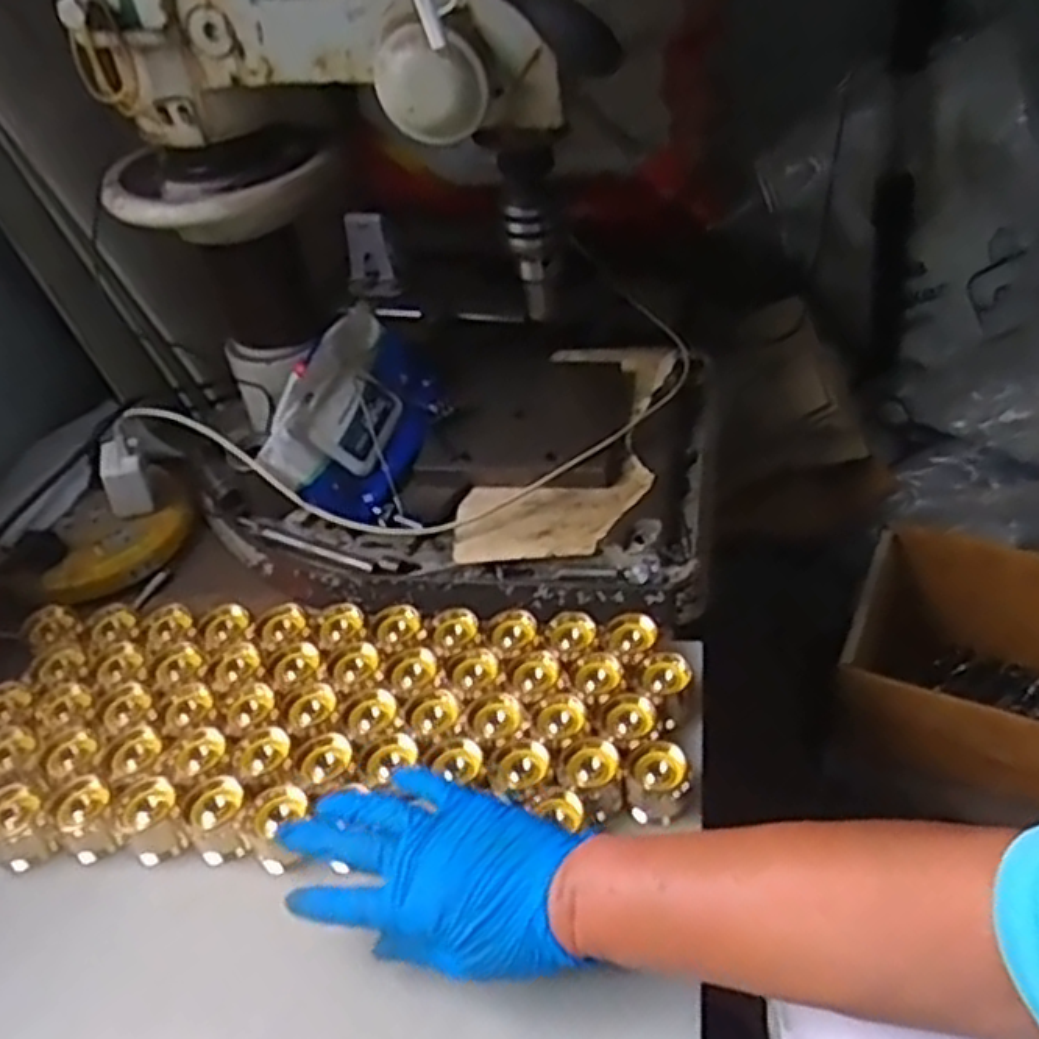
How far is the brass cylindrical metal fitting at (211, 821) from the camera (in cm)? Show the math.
Endpoints: (214, 777), (214, 865)
Real size: about 5.6 cm
Size in the image = 865 - 777 = 88 px
Focal length: about 970 px
Depth = focal length * real size / size in the image = 970 * 5.6 / 88 = 61.7 cm
